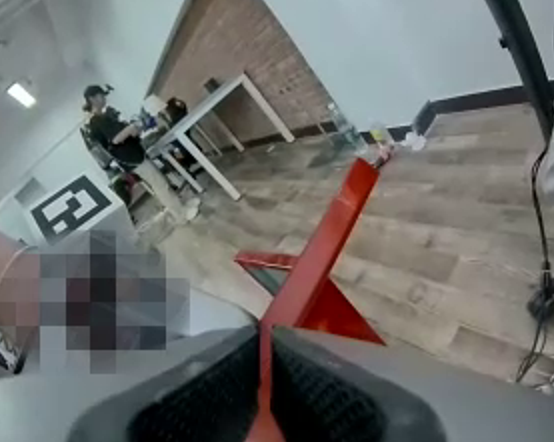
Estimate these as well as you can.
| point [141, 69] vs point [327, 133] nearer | point [327, 133] |
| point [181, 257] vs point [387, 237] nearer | point [387, 237] |
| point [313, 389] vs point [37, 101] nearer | point [313, 389] |
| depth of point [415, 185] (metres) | 1.18 |
